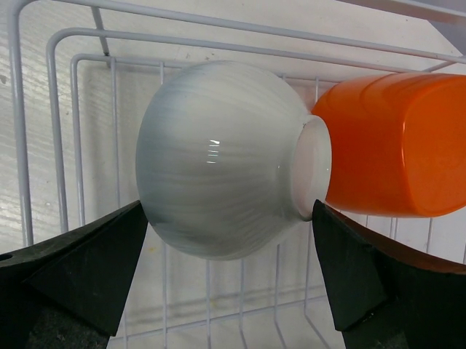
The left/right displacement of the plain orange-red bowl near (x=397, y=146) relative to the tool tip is 96 mm right.
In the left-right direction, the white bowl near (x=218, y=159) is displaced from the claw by 3 mm left.
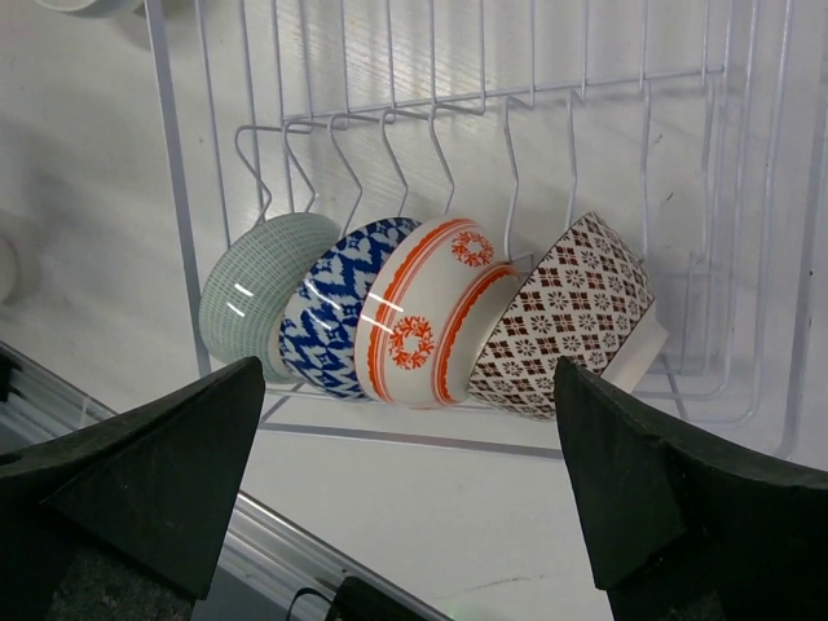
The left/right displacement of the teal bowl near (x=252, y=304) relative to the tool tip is 86 mm left.
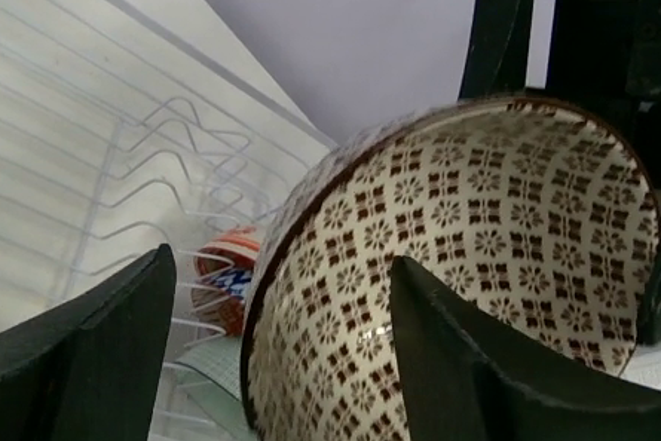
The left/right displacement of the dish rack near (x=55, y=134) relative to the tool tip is 206 mm left.
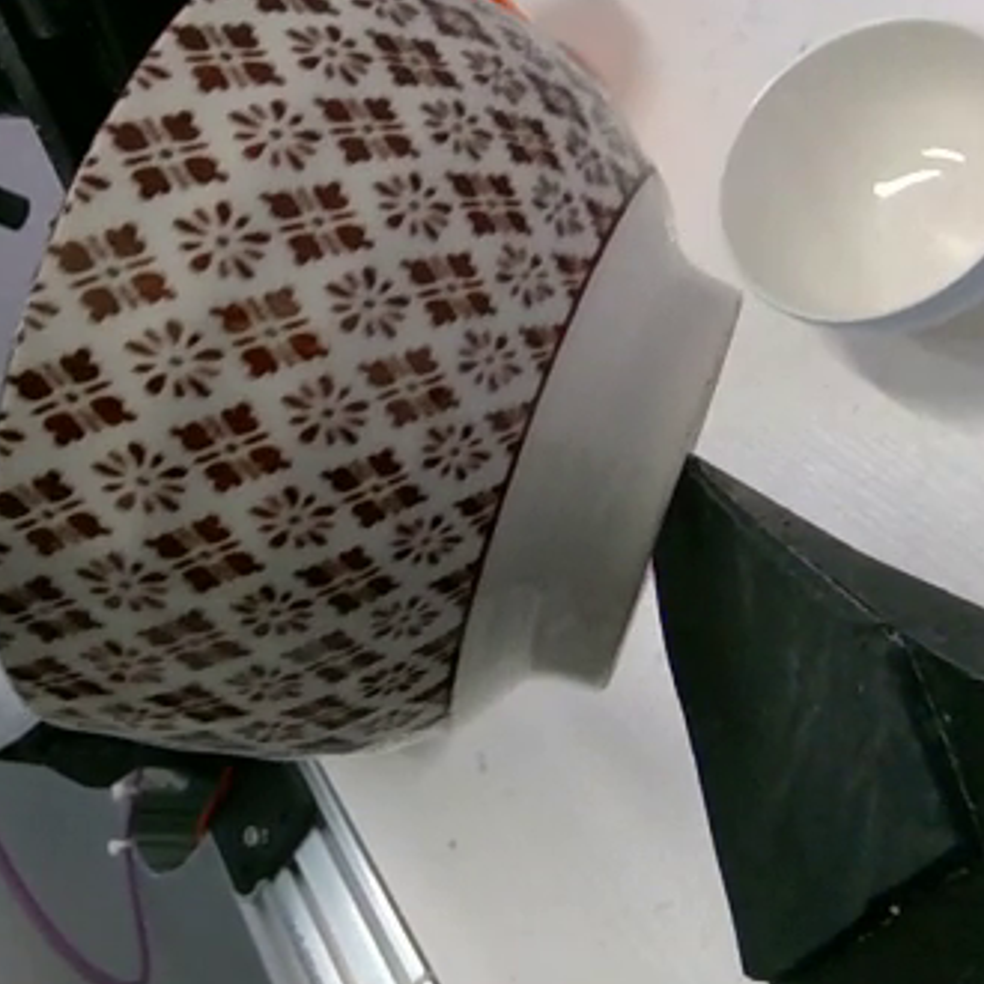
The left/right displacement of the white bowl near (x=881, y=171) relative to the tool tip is 211 mm right.
